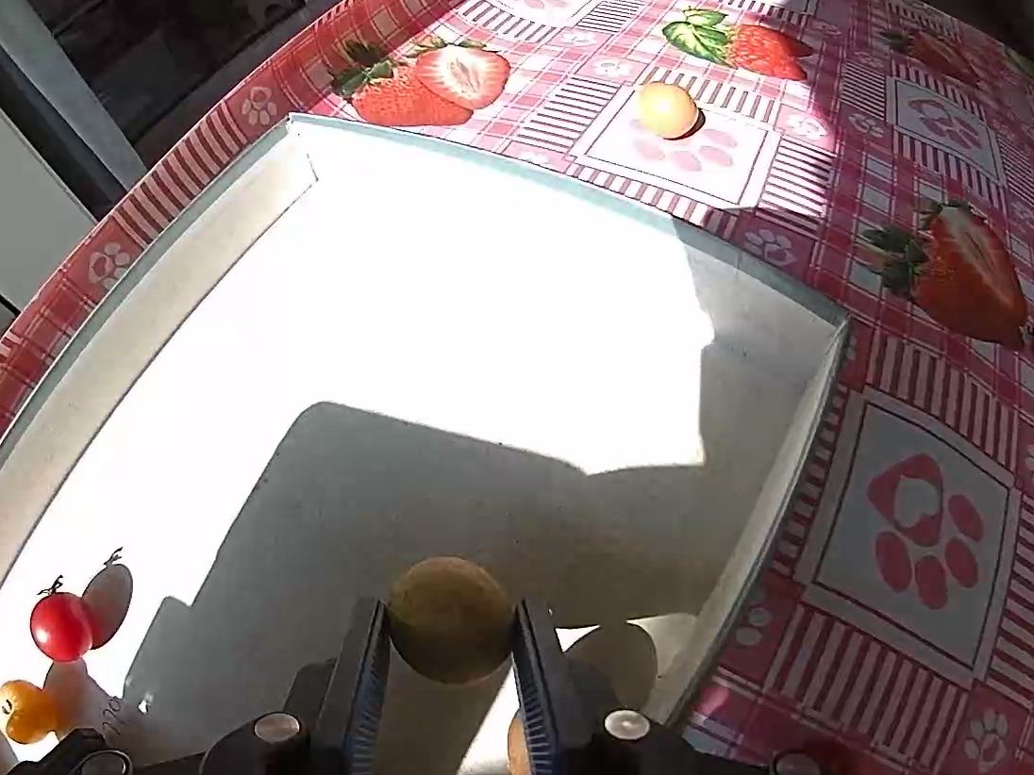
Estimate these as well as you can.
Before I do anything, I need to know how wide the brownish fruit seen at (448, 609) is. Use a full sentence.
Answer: The width across the brownish fruit seen at (448, 609) works out to 2.4 cm.
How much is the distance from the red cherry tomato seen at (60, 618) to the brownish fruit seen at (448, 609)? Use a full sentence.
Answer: The distance separating the red cherry tomato seen at (60, 618) and the brownish fruit seen at (448, 609) is roughly 12.2 cm.
